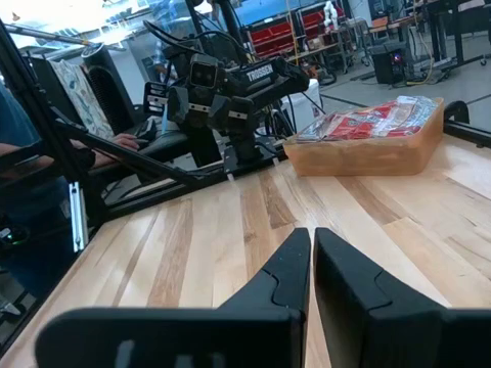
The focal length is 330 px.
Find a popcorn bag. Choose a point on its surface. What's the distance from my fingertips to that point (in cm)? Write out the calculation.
Where the fingertips would meet: at (311, 242), depth ≈ 10.9 cm
Popcorn bag: at (380, 139), depth ≈ 53.4 cm
Ahead = object depth − fingertip depth = 53.4 − 10.9 = 42.5 cm
Right of the fingertips ≈ 15.1 cm
Down from the fingertips ≈ -9.4 cm
Straight-line distance = √(ahead² + right² + down²) = √(42.5² + 15.1² + (-9.4)²) = 46.1 cm
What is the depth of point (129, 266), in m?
0.536
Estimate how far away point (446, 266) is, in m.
0.332
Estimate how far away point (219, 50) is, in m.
1.233
